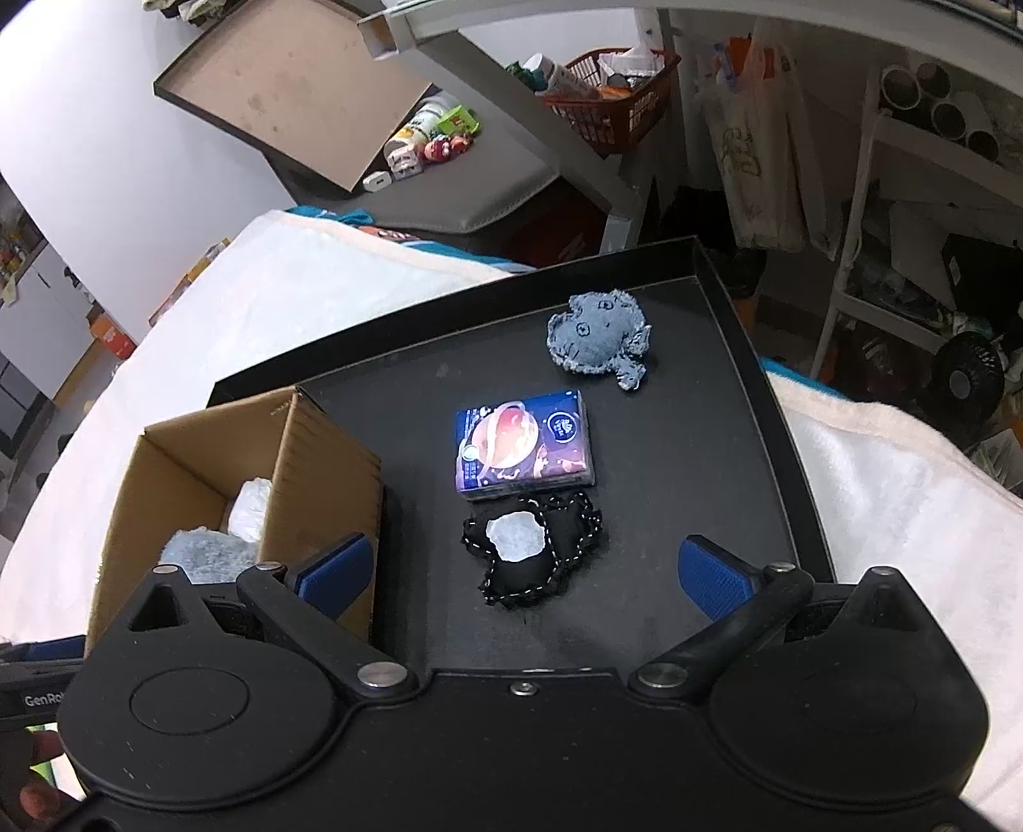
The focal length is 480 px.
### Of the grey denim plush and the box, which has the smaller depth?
The box.

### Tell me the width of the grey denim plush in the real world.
~60 mm.

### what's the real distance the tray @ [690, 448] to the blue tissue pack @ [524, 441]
~84 mm.

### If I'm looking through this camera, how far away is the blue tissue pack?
~236 mm.

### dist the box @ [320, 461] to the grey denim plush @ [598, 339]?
~160 mm.

